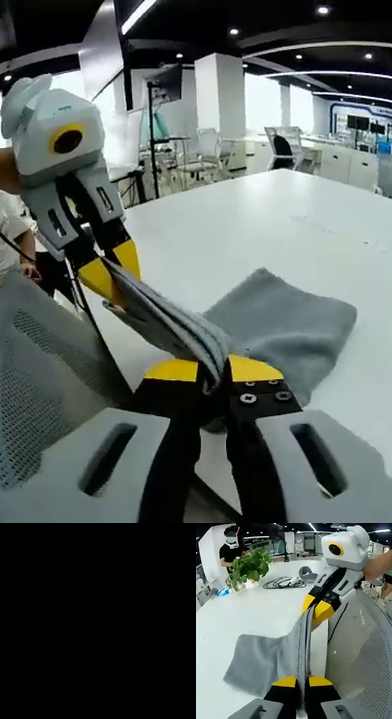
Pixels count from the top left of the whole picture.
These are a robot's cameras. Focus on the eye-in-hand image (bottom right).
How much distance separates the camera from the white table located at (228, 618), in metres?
0.481 m
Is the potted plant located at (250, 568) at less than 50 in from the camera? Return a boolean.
True
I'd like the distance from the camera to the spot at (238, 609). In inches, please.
21.0 in
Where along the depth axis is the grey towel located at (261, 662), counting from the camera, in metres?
0.283 m
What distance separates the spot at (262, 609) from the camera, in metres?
0.490 m
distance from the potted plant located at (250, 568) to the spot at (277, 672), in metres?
0.670 m
